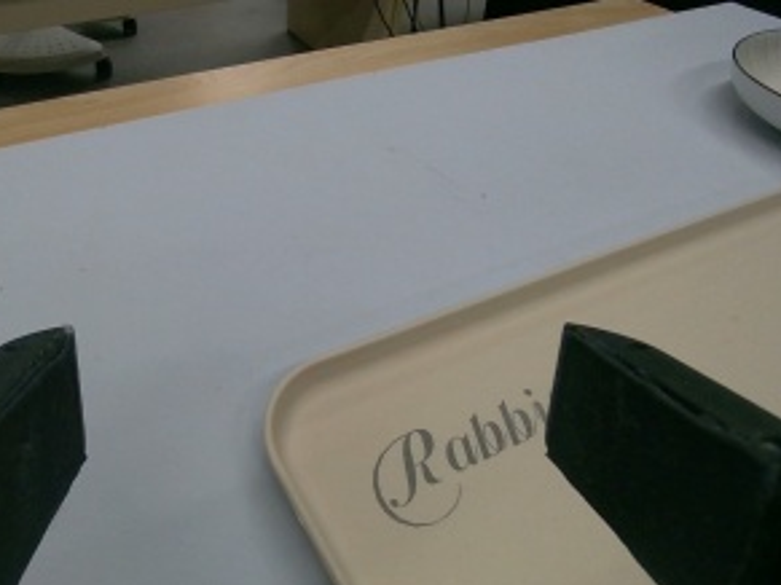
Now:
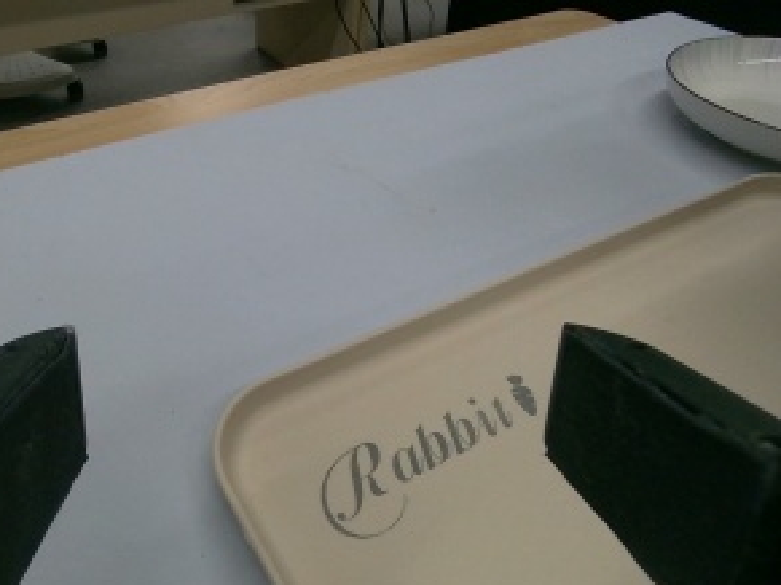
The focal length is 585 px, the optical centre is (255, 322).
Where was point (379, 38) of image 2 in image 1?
[413, 24]
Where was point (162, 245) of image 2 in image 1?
[206, 221]
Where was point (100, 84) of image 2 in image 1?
[129, 62]
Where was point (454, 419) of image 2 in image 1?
[510, 410]
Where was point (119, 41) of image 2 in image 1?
[148, 20]
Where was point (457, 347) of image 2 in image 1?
[512, 337]
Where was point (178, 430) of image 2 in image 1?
[225, 408]
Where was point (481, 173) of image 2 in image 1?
[534, 160]
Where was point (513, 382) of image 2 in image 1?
hidden
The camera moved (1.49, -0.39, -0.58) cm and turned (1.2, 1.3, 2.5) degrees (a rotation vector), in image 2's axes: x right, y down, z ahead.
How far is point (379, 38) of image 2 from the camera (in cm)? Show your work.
In image 1: (413, 24)
Lens distortion: small
Without the rotation = (413, 24) rotated by (-1.2, -1.3, -2.5) degrees = (385, 35)
Shift in x = 385 - 379 = 6 px, too small to triangulate
Estimated depth: about 163.7 cm
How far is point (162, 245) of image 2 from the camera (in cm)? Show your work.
In image 1: (206, 221)
Lens distortion: small
Without the rotation = (206, 221) rotated by (-1.2, -1.3, -2.5) degrees = (189, 236)
Shift in x = 189 - 162 = 27 px
Pixels from centre = 189 - 255 = -66 px
Depth = (focal length * move right - pixels from centre * move ahead) / shift = (585 * 1.49 - (-66) * (-0.58)) / 27 = (871.65 - 38.28) / 27 = 833.37 / 27 = 30.9 cm
